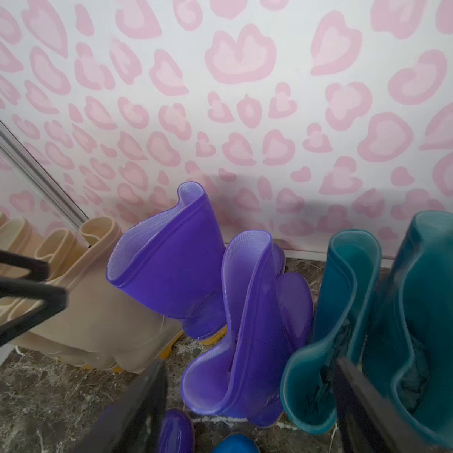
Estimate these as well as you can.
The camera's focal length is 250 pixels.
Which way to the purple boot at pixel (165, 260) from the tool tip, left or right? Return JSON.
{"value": "left"}
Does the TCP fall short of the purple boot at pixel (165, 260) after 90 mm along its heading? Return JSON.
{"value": true}
